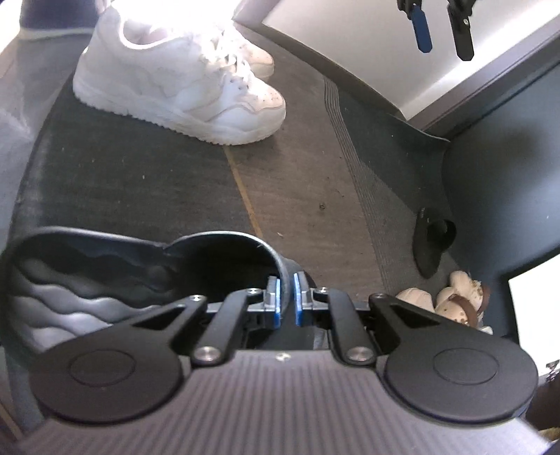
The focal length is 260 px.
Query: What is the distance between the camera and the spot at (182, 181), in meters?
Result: 0.270 meters or so.
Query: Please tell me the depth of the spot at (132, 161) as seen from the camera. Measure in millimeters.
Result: 238 millimeters.
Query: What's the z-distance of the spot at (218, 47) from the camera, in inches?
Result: 9.1 inches, roughly.
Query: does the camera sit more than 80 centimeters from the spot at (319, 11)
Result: Nope.
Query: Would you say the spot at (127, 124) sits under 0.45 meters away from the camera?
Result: Yep.
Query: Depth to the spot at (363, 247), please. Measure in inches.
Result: Its depth is about 16.7 inches.
